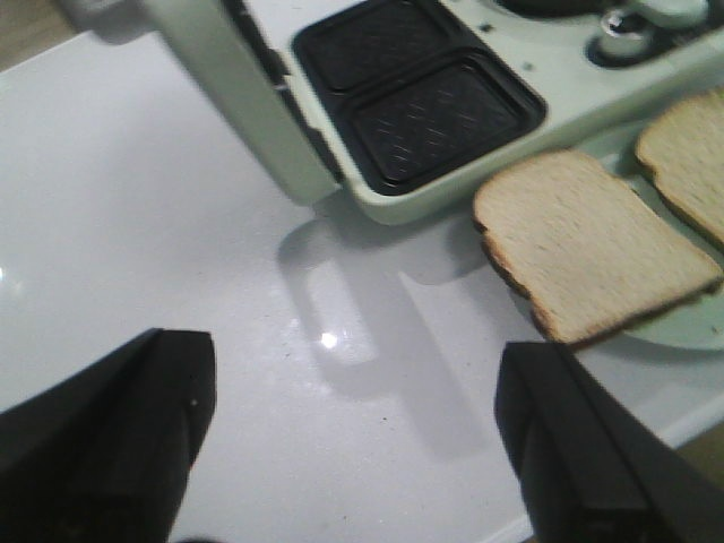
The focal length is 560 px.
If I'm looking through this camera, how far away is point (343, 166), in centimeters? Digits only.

40.9

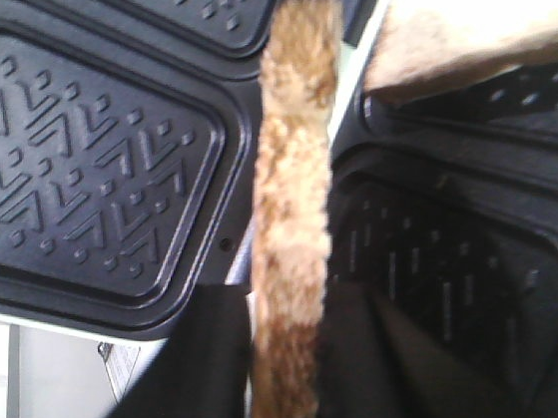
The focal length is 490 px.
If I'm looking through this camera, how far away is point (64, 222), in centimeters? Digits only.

21.1

